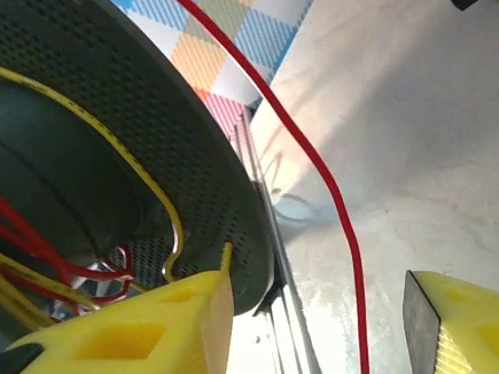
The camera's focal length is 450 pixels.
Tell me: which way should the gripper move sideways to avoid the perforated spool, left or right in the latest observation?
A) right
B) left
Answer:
A
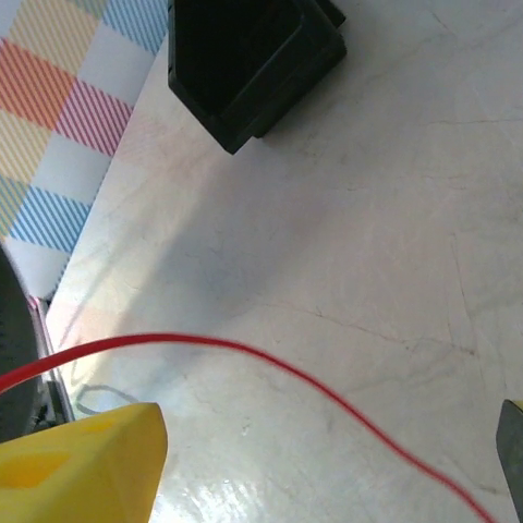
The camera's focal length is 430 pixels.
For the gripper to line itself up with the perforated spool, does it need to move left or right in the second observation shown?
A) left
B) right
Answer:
A
